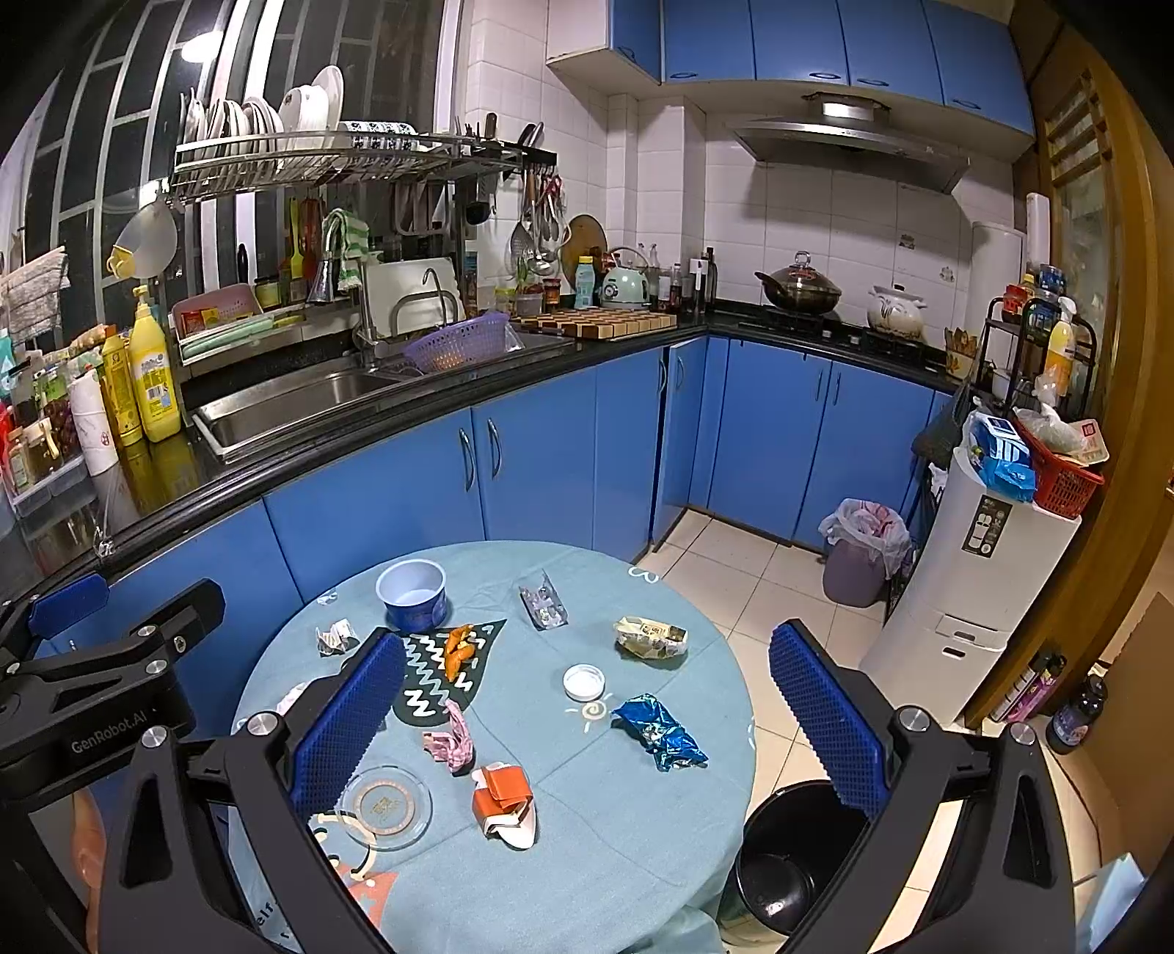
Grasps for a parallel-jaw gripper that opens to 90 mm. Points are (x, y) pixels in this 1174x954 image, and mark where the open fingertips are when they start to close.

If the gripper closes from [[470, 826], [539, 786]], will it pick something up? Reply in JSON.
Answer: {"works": true}

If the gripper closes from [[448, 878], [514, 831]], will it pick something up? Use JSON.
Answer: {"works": false, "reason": "finger_hits_object"}

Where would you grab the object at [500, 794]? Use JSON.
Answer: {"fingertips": [[460, 806], [549, 812]]}

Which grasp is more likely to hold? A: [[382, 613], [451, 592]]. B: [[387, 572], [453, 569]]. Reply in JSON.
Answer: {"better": "A", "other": "misses"}

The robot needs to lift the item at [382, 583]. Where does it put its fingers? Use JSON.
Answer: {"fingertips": [[382, 612], [451, 593]]}

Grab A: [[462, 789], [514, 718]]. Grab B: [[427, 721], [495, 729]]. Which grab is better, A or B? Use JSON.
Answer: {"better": "B", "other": "slips"}

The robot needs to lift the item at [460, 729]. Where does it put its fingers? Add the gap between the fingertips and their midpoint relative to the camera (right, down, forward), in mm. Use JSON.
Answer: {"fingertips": [[437, 767], [474, 715]], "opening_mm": 67, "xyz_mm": [-119, 220, 354]}

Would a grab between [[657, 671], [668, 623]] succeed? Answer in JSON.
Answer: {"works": true}

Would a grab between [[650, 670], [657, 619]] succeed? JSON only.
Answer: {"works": true}

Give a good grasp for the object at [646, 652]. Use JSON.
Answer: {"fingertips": [[632, 663], [668, 620]]}

